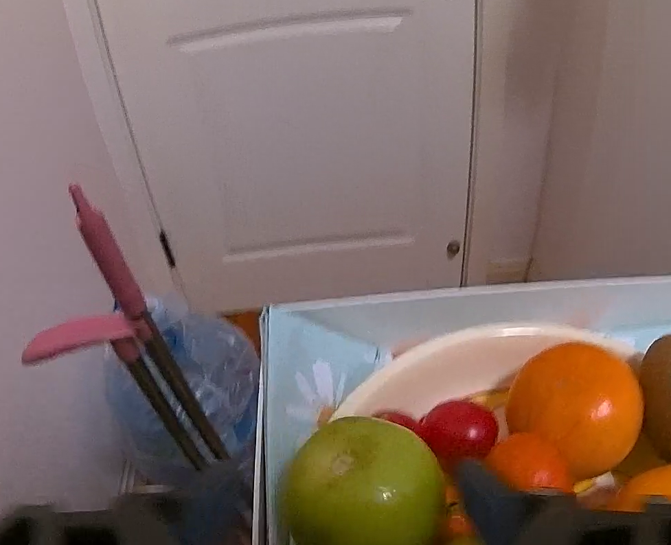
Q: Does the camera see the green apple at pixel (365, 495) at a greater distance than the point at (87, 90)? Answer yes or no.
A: No
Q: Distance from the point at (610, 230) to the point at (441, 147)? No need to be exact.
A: About 43 cm.
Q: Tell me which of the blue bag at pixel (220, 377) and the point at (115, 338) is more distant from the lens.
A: I'd go with the blue bag at pixel (220, 377).
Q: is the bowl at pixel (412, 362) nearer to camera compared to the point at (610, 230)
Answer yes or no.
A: Yes
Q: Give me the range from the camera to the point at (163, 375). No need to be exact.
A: I'd say 43 cm.
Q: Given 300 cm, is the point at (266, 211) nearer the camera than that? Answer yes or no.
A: Yes
